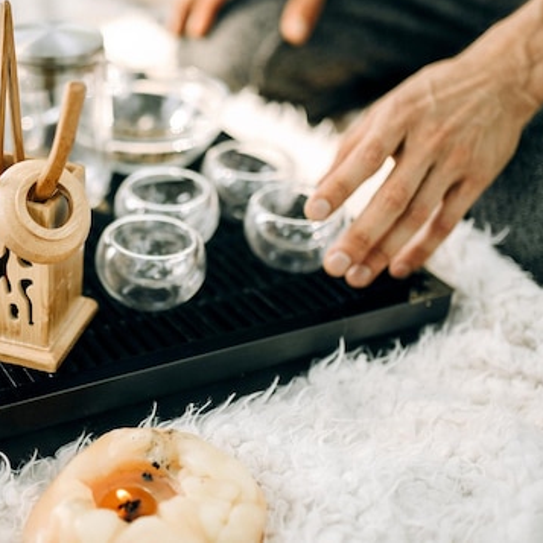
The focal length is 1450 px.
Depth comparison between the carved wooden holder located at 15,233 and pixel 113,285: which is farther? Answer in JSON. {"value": "pixel 113,285"}
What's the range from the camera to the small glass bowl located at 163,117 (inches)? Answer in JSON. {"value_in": 41.5}
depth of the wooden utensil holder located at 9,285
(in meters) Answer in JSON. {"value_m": 0.793}
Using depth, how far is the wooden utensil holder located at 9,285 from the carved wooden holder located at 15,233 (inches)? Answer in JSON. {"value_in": 2.4}
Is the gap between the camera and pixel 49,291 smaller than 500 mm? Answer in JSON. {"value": false}
